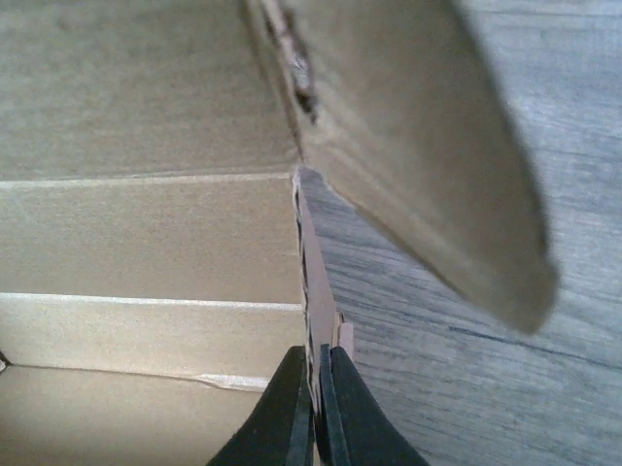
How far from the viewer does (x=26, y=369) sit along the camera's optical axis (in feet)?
0.644

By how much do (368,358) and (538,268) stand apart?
95 millimetres

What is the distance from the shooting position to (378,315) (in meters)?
0.182

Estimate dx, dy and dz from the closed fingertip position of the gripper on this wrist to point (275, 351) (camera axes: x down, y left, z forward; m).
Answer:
(0.017, 0.016, 0.067)

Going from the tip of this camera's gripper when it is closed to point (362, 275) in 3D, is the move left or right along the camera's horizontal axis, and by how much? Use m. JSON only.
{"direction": "right", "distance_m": 0.025}

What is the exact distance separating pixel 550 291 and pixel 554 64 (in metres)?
0.154

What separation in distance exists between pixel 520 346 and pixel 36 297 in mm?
217

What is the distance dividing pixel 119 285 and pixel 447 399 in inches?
5.73

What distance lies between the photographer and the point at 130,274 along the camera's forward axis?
146mm

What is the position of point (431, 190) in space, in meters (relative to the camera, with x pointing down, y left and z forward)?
(-0.024, -0.069, 0.213)

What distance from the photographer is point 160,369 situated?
7.25 inches

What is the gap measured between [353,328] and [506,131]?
14.9 cm

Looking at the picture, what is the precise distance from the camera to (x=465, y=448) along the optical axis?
0.153 meters

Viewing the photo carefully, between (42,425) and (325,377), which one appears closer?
(325,377)

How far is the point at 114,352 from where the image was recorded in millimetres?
182

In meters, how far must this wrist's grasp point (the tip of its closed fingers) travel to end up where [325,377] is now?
0.018

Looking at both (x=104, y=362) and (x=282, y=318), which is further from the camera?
(x=104, y=362)

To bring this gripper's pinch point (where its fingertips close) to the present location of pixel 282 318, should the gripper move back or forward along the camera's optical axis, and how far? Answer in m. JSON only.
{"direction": "forward", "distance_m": 0.053}

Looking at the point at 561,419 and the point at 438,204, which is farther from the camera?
the point at 438,204

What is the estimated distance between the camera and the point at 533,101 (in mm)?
227

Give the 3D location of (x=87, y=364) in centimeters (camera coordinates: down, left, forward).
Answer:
(6.6, 11.2, 19.0)

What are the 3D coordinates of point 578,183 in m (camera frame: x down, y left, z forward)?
(-0.026, -0.143, 0.198)

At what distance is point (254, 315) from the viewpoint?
0.149 meters

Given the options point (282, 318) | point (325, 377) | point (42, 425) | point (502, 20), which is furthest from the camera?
point (502, 20)

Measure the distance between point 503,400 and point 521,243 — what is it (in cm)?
7.8

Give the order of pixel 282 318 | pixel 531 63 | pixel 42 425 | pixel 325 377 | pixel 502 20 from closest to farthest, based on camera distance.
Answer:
pixel 325 377 < pixel 282 318 < pixel 42 425 < pixel 531 63 < pixel 502 20

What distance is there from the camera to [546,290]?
17.7cm
